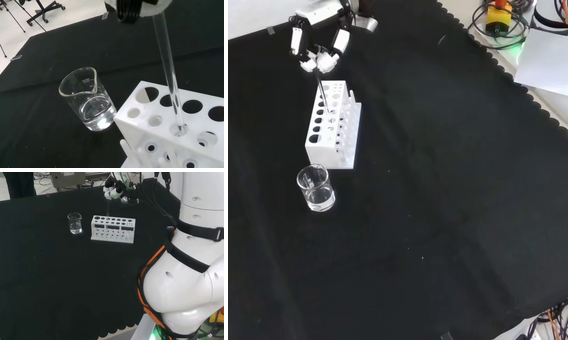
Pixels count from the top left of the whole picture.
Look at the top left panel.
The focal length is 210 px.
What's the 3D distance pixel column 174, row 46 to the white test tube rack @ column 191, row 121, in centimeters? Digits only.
28.8
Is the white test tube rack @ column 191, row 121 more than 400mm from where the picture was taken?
no
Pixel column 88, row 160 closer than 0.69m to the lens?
yes
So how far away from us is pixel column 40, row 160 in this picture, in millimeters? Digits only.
387
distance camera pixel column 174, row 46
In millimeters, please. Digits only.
481
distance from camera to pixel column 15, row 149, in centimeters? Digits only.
43.1
